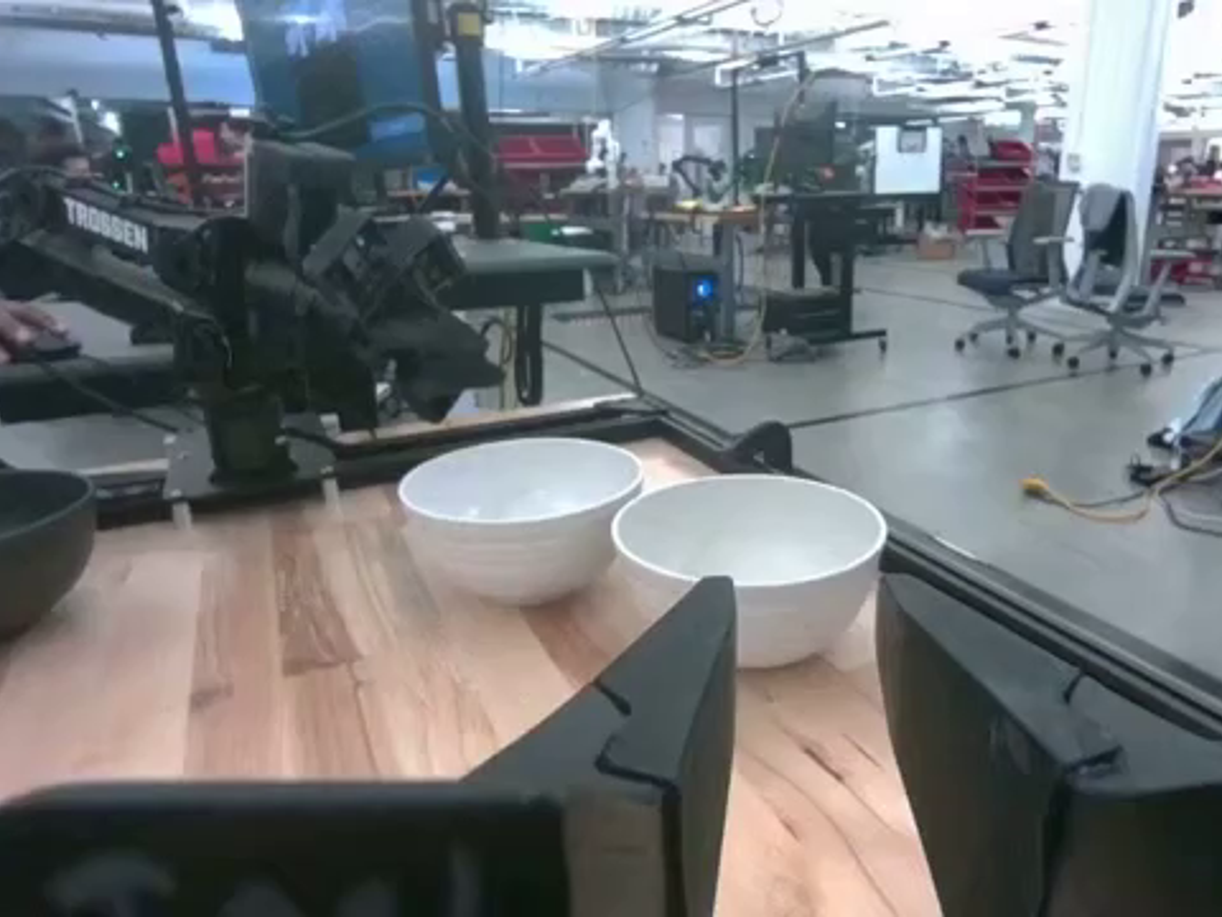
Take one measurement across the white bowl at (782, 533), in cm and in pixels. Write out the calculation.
True span ≈ 12.4 cm
Opposite edges: (627, 570), (877, 570)
Span in the image = 877 − 627 = 250 px
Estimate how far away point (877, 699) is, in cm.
42.1
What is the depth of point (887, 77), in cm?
452.4
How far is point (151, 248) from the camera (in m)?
0.619
